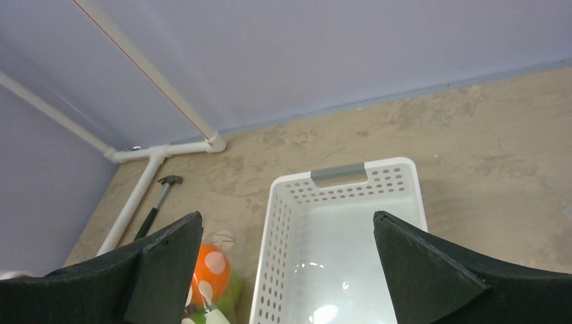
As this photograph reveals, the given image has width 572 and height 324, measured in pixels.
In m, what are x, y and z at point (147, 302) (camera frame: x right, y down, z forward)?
(-0.044, 0.042, 0.088)

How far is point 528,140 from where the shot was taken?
0.419 metres

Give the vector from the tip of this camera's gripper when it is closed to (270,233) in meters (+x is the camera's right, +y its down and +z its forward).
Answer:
(-0.028, 0.070, 0.271)

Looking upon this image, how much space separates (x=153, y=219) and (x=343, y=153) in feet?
1.434

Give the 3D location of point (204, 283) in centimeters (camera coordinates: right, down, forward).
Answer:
(-10.2, 13.7, 34.2)

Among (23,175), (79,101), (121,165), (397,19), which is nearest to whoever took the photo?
(397,19)

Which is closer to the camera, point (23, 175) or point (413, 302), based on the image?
point (413, 302)

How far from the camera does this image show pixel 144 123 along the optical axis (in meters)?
0.784

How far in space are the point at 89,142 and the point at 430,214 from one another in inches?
32.96

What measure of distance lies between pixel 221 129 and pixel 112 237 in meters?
0.345

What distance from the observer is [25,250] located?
64.2cm

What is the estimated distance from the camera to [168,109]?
0.722m

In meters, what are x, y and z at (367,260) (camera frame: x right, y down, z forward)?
(0.106, 0.133, 0.410)

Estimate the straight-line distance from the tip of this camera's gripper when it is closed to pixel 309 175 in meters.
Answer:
0.291

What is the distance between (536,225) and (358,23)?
1.268ft

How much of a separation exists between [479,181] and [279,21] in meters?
0.407

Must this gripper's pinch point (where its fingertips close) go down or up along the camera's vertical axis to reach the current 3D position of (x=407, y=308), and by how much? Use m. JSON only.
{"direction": "down", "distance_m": 0.025}

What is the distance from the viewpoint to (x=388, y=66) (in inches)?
21.40

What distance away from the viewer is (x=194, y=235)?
13.2cm

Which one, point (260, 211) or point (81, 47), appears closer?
point (260, 211)

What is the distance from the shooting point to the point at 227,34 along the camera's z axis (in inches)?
21.34

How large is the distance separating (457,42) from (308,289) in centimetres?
46.4

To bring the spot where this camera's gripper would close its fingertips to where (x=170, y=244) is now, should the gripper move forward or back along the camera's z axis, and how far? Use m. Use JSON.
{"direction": "back", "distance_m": 0.042}

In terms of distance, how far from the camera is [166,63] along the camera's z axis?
2.015 feet

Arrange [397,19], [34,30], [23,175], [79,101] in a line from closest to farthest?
[397,19]
[34,30]
[23,175]
[79,101]

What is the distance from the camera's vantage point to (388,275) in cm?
12.2

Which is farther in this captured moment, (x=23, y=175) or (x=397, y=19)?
(x=23, y=175)
